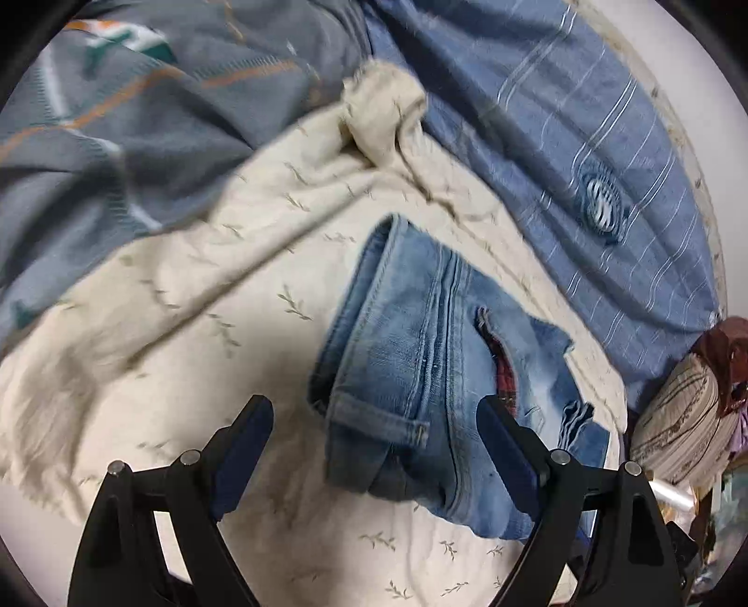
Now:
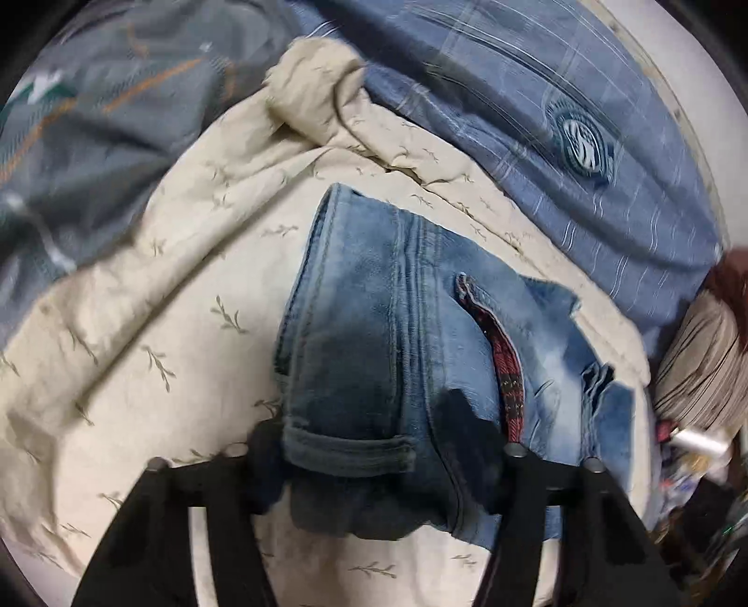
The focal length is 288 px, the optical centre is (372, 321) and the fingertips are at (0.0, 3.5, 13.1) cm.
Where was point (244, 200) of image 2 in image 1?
[317, 207]
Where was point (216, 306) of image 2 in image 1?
[283, 293]
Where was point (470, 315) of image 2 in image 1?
[484, 340]
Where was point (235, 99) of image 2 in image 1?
[313, 106]
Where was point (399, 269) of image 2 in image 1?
[434, 296]
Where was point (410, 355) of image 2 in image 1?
[434, 364]
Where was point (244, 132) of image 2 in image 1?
[318, 141]
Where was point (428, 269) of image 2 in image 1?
[458, 299]
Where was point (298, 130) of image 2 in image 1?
[362, 150]
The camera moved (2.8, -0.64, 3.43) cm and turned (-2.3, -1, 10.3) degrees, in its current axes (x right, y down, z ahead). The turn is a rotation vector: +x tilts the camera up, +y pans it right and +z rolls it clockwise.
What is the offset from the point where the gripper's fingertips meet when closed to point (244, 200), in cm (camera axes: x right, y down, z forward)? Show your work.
Same point in image 1: (317, 207)
Lens distortion: too large to triangulate
Estimated depth ≈ 15.6 cm
Right of the camera ≈ -8.0 cm
Down from the camera ≈ -7.6 cm
Offset = (right, down, depth) - fingertips = (-8.0, -7.6, 15.6) - (0.0, 3.5, 13.1) = (-8.0, -11.1, 2.5) cm
Would closing now pinch that exact spot? no
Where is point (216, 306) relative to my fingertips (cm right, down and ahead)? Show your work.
Same point in image 1: (283, 293)
Lens distortion: too large to triangulate
Estimated depth ≈ 13.6 cm
Right of the camera ≈ -8.3 cm
Down from the camera ≈ -0.8 cm
Offset = (right, down, depth) - fingertips = (-8.3, -0.8, 13.6) - (0.0, 3.5, 13.1) = (-8.3, -4.3, 0.5) cm
Would closing now pinch that exact spot? no
